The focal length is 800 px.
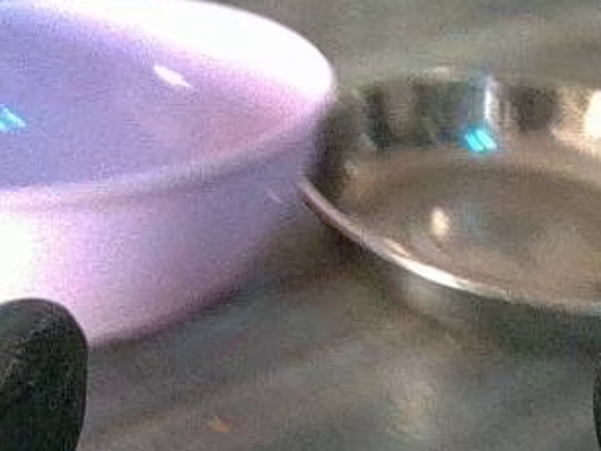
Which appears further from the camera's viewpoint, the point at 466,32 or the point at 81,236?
the point at 466,32

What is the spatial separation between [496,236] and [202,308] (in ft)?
0.32

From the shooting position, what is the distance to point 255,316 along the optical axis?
0.686 feet

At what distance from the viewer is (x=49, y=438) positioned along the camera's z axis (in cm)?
8.4

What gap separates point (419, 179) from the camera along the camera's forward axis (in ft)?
0.92

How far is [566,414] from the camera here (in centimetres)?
18.2

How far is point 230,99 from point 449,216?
80 millimetres

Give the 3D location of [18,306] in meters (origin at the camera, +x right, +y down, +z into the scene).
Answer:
(-0.033, 0.009, 0.091)

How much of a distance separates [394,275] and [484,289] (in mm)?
25

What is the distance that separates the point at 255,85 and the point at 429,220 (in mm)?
70

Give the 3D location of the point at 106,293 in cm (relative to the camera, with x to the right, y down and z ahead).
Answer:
(-4.2, 1.5, 17.2)

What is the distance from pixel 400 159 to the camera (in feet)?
0.95

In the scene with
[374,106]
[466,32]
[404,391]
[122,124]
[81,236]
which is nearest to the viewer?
[81,236]

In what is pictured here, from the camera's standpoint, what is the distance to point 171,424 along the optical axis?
0.17 m

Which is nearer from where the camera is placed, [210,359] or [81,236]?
[81,236]

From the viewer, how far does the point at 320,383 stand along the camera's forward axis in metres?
0.19

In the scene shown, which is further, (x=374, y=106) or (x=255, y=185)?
(x=374, y=106)

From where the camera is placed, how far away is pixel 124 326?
0.607ft

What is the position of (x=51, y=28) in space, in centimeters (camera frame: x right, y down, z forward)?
(-7.6, -6.0, 24.8)

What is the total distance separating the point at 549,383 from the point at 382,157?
11.8 centimetres

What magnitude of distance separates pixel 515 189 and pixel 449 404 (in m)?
0.11

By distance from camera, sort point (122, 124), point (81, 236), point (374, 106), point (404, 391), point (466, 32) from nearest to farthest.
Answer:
1. point (81, 236)
2. point (404, 391)
3. point (122, 124)
4. point (374, 106)
5. point (466, 32)

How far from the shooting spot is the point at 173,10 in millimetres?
259
